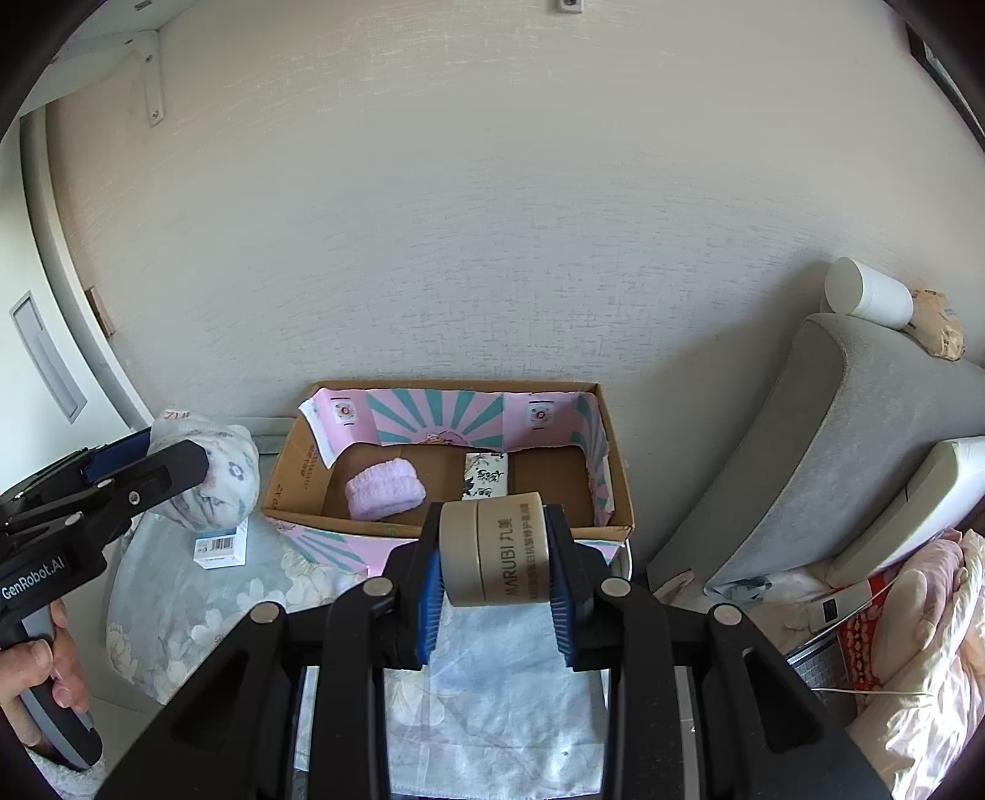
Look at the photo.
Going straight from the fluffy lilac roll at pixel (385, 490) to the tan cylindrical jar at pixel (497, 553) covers 300 millimetres.
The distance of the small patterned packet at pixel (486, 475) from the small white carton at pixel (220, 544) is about 321 millimetres.
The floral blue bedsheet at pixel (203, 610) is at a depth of 292 millimetres.
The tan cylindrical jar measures 29 millimetres across.
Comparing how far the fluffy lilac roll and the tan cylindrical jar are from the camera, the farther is the fluffy lilac roll.
